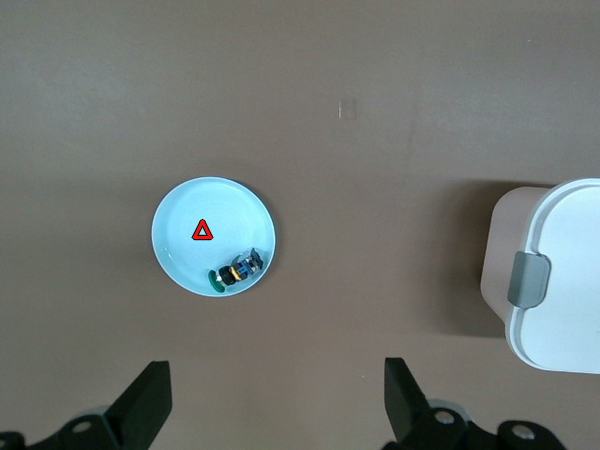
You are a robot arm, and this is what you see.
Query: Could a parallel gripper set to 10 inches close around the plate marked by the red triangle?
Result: yep
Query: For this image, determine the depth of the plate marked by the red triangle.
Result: The camera is 22.2 inches from the plate marked by the red triangle.
